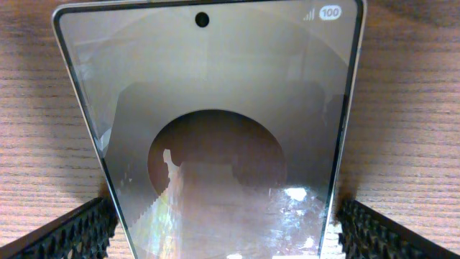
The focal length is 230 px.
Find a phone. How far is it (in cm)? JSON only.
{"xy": [213, 80], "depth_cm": 7.1}
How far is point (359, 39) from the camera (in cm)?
6.4
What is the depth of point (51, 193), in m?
0.09
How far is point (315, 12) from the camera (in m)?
0.06
